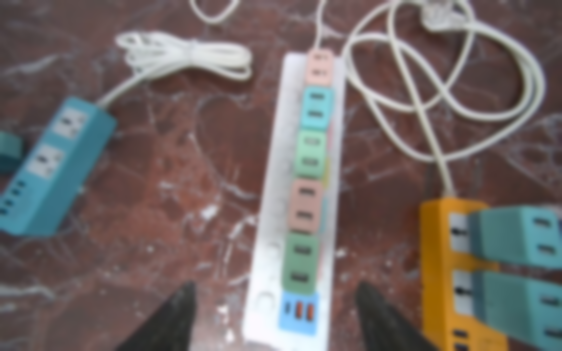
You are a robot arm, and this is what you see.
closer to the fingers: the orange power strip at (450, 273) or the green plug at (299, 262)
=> It's the green plug that's closer.
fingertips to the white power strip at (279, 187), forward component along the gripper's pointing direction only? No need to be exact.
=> About 114 millimetres, forward only.
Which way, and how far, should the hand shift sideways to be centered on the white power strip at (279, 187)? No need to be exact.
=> Probably 8 millimetres to the right.
